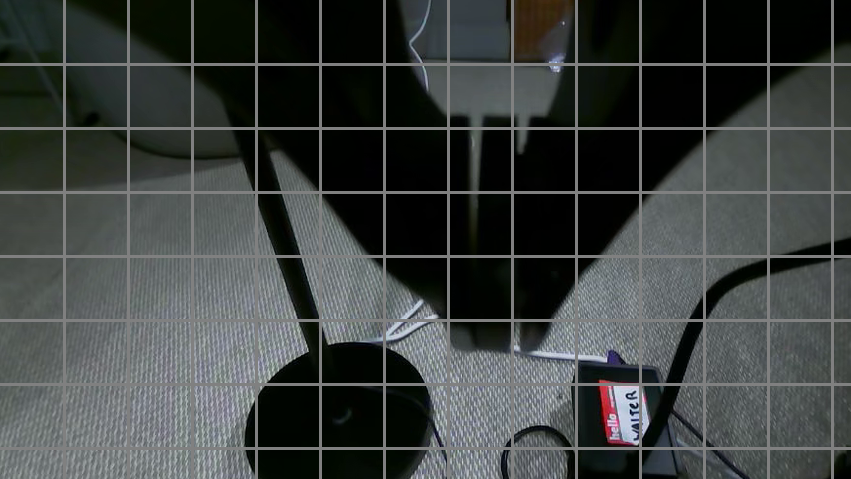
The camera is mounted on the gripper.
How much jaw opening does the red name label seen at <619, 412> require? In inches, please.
2 inches.
